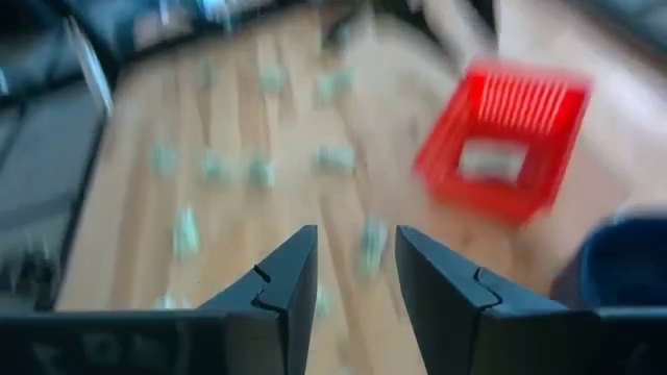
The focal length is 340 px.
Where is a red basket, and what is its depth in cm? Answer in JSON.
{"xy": [515, 109], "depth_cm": 36.2}
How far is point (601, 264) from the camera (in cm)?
23.4
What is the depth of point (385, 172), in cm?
37.6
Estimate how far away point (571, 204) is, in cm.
30.6
